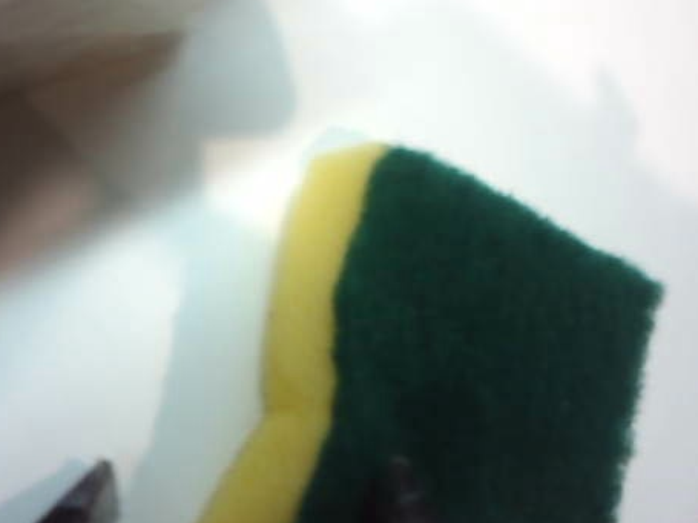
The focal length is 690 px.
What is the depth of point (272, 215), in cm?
12.0
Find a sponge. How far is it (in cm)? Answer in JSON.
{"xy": [474, 342], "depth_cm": 10.7}
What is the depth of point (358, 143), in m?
0.13
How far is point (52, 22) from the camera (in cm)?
8.2
